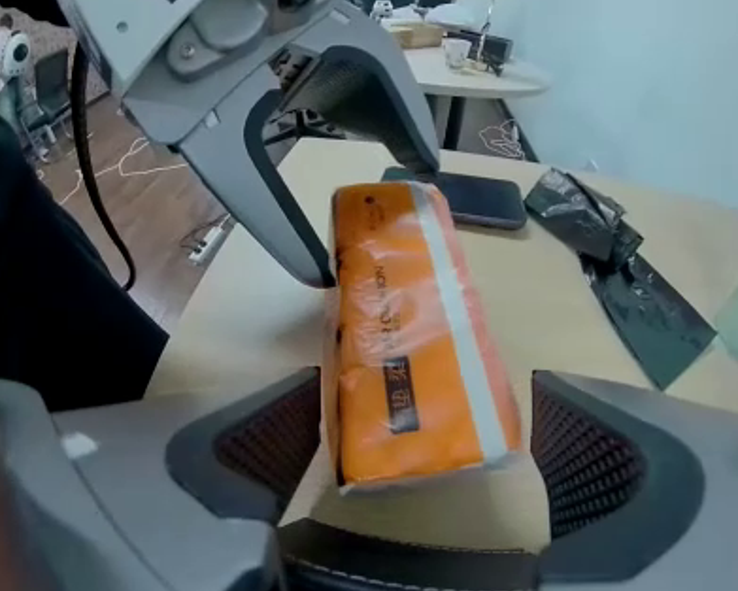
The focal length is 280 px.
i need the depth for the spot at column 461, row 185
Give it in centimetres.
Approximately 29.5 centimetres.

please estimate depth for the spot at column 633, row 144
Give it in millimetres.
Approximately 680 millimetres.

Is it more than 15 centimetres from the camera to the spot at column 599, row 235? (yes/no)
Yes.

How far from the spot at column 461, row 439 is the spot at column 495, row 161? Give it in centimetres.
Approximately 37.8 centimetres.

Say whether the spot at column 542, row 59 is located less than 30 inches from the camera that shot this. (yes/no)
No.

